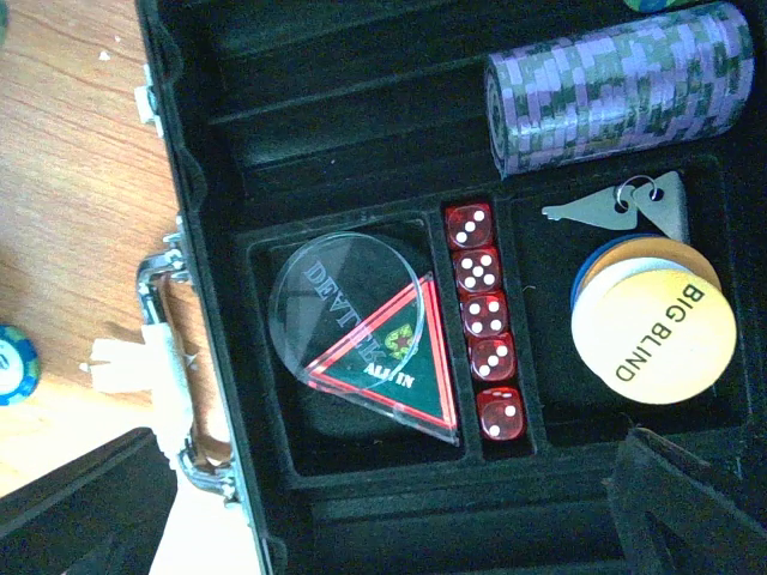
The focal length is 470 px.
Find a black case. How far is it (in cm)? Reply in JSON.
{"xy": [318, 119], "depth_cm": 17.9}
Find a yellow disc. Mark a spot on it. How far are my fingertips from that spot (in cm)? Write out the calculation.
Where the fingertips would meet: pixel (389, 453), depth ≈ 9.5 cm
Yellow disc: pixel (656, 338), depth ≈ 15.9 cm
Forward = object depth − fingertip depth = 15.9 − 9.5 = 6.4 cm
Right of the fingertips ≈ 9.1 cm
Down from the fingertips ≈ -1.6 cm
Straight-line distance = √(forward² + right² + down²) = √(6.4² + 9.1² + (-1.6)²) = 11.2 cm
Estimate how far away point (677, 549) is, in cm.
7.8
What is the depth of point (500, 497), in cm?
19.3
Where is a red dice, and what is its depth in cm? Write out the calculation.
Position in the image: (499, 404)
Opposite edges: (496, 387), (505, 440)
Span in the image = √((505 − 496)² + (440 − 387)²) = 54 px
Physical span ≈ 2.0 cm
Distance from the camera = focal length × physical span / span in the image = 470 × 2.0 / 54 = 17.4 cm
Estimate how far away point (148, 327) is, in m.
0.197
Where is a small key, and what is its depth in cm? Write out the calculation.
Position in the image: (597, 210)
Opposite edges: (543, 207), (636, 207)
Span in the image = 636 − 543 = 93 px
Physical span ≈ 3.4 cm
Distance from the camera = focal length × physical span / span in the image = 470 × 3.4 / 93 = 17.2 cm
